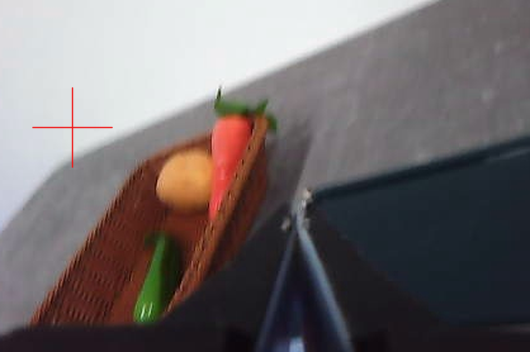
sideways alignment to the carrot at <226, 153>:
Left 68 mm
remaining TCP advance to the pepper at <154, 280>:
290 mm
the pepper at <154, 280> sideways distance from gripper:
Left 122 mm
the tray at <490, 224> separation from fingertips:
301 mm
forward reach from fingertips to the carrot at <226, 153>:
392 mm
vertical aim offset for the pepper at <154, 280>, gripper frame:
Down 245 mm
